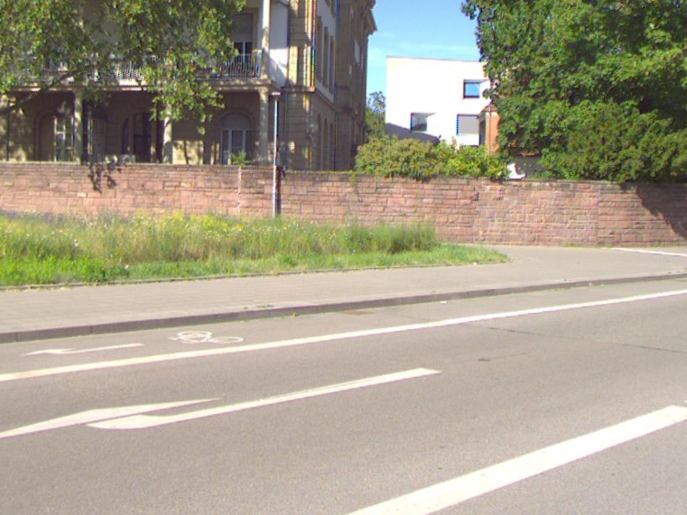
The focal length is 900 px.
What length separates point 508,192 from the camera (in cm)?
3203

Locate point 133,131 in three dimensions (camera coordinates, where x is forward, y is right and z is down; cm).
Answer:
(4315, -1040, -600)

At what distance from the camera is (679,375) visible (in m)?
8.90

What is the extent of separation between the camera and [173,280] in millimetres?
14721

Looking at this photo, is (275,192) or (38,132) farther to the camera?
(38,132)

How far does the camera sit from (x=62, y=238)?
50.0 feet

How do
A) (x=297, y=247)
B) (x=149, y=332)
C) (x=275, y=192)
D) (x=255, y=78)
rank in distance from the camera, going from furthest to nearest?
(x=255, y=78) > (x=275, y=192) > (x=297, y=247) > (x=149, y=332)

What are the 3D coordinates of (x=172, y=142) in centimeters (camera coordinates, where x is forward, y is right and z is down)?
(4001, -779, -501)

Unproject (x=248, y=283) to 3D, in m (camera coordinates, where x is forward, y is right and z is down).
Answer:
(14.91, -1.59, 0.42)

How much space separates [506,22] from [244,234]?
25.7 m

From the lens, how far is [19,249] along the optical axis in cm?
1464

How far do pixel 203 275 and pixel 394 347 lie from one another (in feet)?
20.3

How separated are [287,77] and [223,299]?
30.7 metres

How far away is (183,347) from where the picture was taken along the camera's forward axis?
9.43 meters

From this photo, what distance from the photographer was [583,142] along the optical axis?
114 ft

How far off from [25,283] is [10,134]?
3383cm

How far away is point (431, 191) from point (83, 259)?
61.2 feet

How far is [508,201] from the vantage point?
32023 mm

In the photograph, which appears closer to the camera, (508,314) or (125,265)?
(508,314)

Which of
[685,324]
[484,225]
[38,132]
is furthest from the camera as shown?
[38,132]

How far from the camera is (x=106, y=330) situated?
10420 mm

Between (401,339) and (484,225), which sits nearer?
(401,339)

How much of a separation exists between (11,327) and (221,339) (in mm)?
2367
